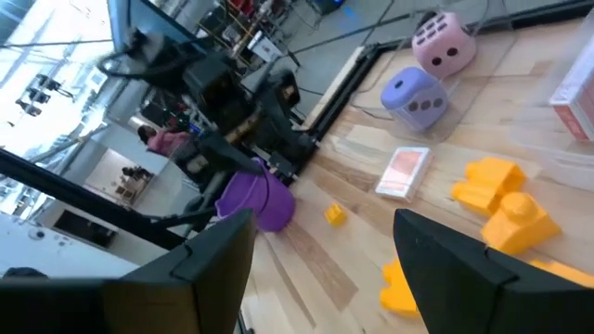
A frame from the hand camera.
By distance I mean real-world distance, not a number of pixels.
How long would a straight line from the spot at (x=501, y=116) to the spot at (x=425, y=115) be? 4.3 inches
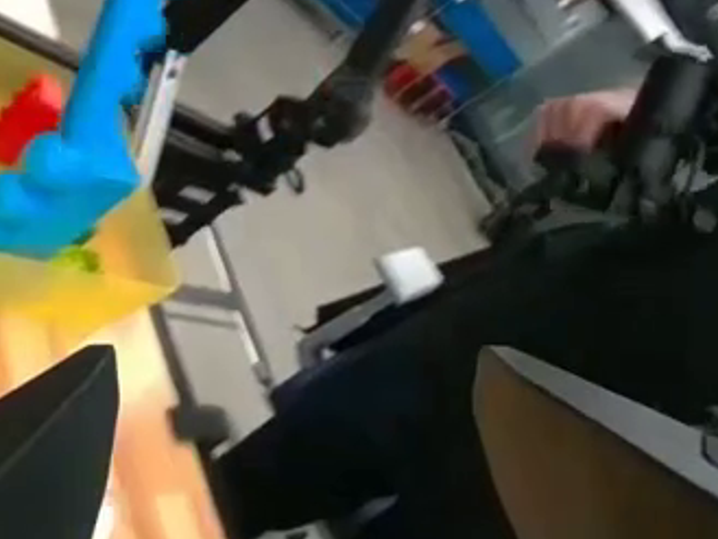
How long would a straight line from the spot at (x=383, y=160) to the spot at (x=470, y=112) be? 51.9 inches
